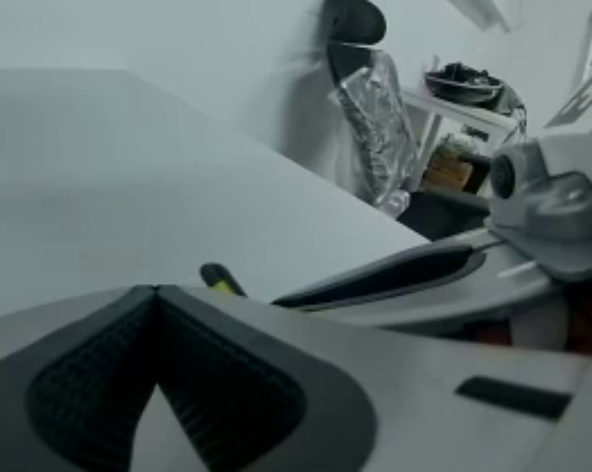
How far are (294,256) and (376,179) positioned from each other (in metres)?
0.84

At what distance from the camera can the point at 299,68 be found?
1.08m

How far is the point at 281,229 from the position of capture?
31.7cm

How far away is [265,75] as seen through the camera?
98.2cm

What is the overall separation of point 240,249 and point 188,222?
49 mm

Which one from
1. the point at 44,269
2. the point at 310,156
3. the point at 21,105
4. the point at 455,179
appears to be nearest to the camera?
the point at 44,269

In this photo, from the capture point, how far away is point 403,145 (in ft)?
4.14

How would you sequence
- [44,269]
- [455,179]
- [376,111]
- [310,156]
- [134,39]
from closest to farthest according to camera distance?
[44,269] < [134,39] < [376,111] < [310,156] < [455,179]

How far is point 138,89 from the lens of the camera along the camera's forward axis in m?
0.53

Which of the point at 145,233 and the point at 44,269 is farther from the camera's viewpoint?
the point at 145,233

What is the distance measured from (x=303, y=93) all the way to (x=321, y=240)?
3.219 feet

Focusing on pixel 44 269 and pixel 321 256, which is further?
pixel 321 256

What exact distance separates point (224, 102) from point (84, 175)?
2.371ft

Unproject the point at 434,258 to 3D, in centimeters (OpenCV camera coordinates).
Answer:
(5.8, 1.1, 15.7)

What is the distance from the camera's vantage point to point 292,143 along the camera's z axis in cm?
127.8

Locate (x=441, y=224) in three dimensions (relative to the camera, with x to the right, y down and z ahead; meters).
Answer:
(0.393, -0.017, 0.992)

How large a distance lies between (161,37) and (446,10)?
1908 millimetres

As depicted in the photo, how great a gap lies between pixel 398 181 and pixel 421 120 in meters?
1.29

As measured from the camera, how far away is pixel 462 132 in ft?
9.45

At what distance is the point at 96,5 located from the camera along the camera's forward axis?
49.2 cm

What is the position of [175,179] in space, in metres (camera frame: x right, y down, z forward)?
(-0.117, -0.053, 0.324)

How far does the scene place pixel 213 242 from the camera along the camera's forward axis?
27.0 cm

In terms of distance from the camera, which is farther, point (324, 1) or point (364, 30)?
point (364, 30)
